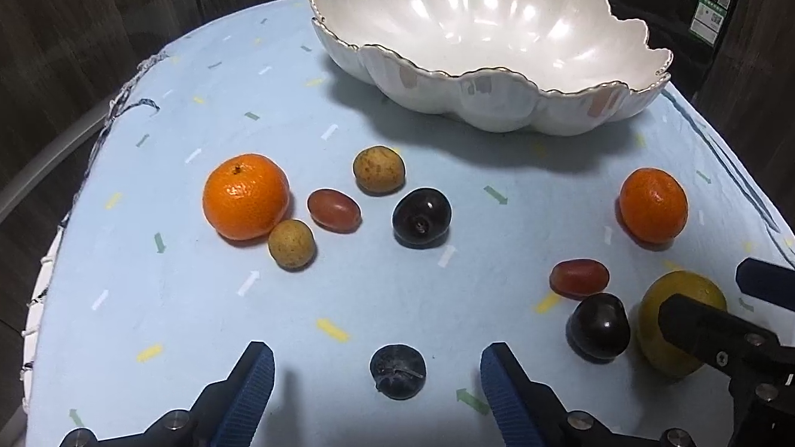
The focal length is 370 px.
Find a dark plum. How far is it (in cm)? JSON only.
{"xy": [422, 216], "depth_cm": 16.6}
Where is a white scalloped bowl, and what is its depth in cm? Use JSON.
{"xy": [485, 43], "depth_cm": 29.3}
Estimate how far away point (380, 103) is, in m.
0.25
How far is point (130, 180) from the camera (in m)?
0.21
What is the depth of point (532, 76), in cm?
25.8
